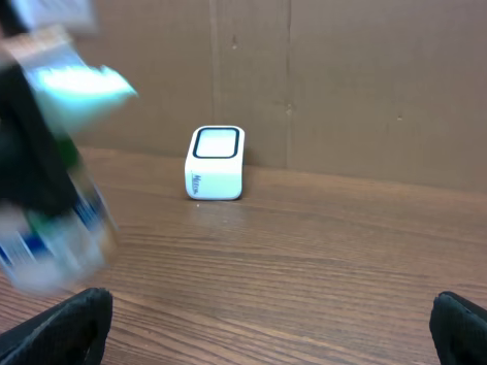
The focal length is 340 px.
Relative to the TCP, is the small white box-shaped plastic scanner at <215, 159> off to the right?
No
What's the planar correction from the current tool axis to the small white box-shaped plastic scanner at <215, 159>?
3.6 in to the left; 4.4 in down
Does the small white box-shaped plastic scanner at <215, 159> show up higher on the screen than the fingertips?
Yes
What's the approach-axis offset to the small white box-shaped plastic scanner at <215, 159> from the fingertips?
16.6 in
